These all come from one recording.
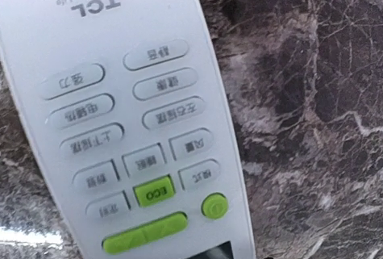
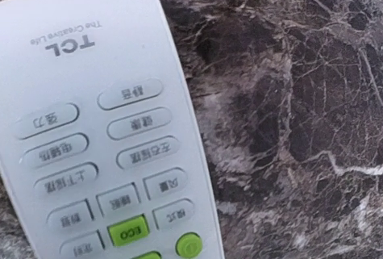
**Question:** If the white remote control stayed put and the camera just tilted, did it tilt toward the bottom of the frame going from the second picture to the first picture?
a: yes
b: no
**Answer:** a

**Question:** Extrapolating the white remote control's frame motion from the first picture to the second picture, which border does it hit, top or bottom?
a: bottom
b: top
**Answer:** a

